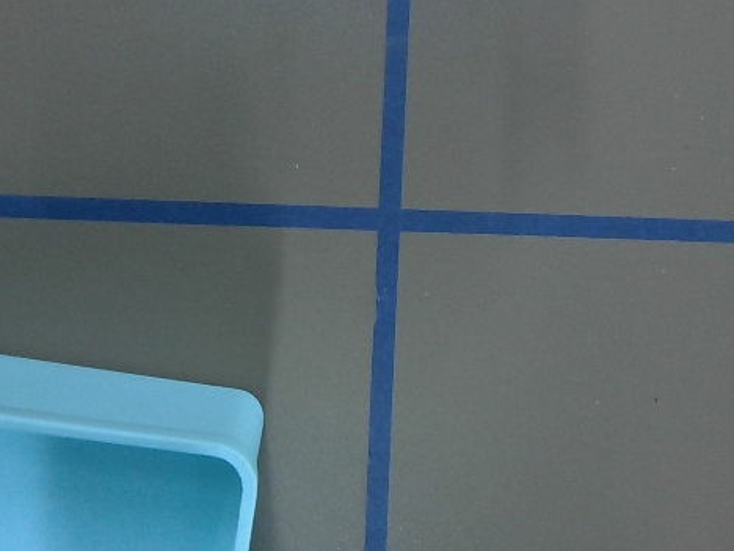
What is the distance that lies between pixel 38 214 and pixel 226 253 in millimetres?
84

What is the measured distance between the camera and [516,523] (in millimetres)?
337

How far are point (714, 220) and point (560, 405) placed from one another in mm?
110

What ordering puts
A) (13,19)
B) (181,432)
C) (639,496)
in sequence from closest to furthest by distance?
(181,432), (13,19), (639,496)

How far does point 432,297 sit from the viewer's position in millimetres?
327

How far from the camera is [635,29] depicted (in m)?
0.32

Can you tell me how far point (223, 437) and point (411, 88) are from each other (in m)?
0.17

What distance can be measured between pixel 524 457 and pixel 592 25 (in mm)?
198

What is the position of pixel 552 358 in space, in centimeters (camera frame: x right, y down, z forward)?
(8.5, 3.8, 33.1)

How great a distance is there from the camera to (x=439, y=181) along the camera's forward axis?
0.32m

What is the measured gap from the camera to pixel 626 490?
1.107ft

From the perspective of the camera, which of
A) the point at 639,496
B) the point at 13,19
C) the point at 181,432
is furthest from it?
the point at 639,496

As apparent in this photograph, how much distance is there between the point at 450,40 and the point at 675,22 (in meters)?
0.10

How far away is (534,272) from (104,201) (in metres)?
0.19

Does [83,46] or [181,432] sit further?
[83,46]

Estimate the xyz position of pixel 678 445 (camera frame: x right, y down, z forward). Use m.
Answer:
(0.144, 0.078, 0.336)

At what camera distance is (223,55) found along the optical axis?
0.32 metres

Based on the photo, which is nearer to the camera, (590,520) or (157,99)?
(157,99)

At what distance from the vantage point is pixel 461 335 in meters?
0.33

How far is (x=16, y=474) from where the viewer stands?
32.4cm

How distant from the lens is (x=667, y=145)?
0.32 metres

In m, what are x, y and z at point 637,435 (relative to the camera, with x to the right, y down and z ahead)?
(0.125, 0.074, 0.335)

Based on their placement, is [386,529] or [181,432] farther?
[386,529]
